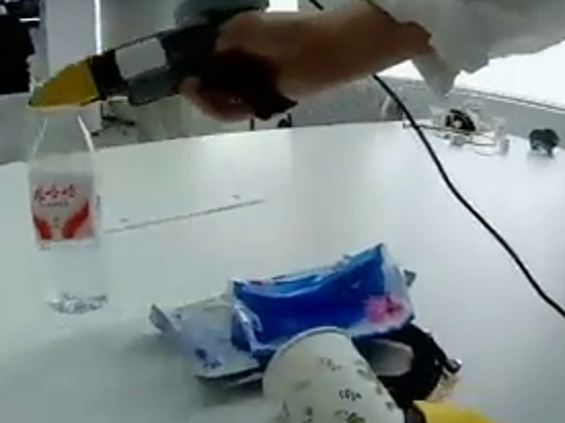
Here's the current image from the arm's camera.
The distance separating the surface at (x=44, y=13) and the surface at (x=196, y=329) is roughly 595.1 centimetres.
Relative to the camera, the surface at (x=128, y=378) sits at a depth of 29.2 centimetres.
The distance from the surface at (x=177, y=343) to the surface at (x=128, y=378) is 4.7 centimetres.
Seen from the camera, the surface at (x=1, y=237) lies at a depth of 51.0 centimetres.
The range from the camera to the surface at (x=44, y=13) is 467.9 centimetres.
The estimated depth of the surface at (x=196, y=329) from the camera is 33.4 centimetres.
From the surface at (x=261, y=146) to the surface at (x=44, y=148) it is 89.8 centimetres.
